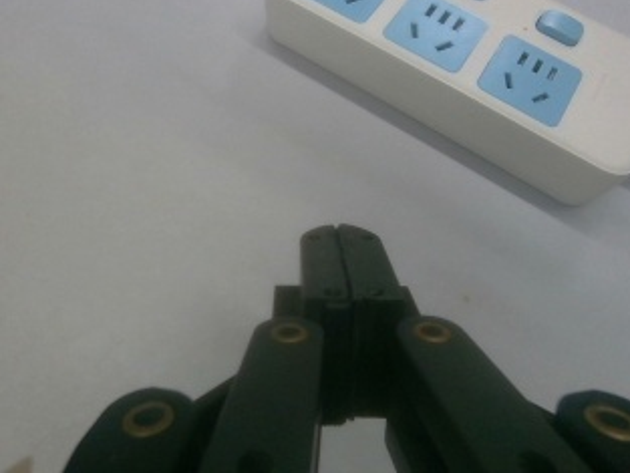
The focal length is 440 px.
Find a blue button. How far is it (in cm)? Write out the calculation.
Pixel: (556, 25)
Opposite edges: (540, 16), (580, 36)
Size in pixels = √((580 − 540)² + (36 − 16)²) = 45 px
Physical size ≈ 1.8 cm
Depth = focal length × physical size ÷ size in pixels = 440 × 1.8 ÷ 45 = 17.6 cm
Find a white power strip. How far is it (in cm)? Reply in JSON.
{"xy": [542, 89], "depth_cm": 17.0}
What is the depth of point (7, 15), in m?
0.203
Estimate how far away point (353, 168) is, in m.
0.186
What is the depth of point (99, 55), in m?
0.198
